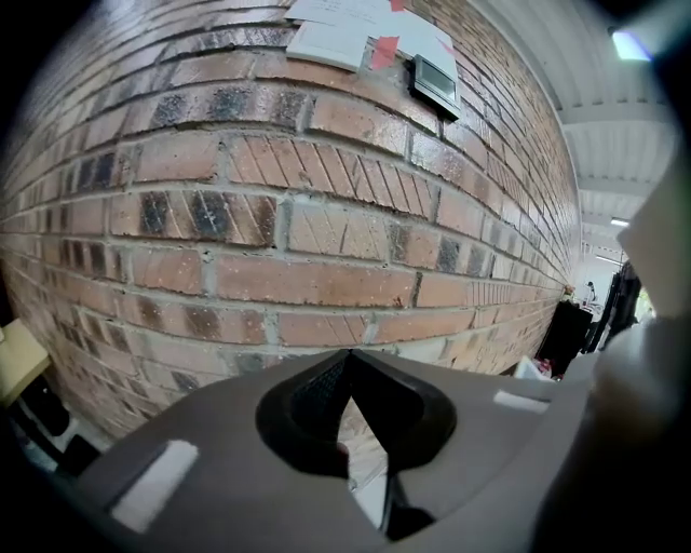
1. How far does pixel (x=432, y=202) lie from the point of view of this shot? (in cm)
18.8 cm.
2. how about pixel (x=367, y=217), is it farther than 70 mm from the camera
Yes.
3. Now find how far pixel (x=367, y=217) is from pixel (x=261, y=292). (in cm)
13.9 cm.
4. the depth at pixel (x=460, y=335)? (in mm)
289 mm.
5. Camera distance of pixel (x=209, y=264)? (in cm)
13.9 cm.
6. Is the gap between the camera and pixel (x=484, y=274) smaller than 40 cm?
Yes.
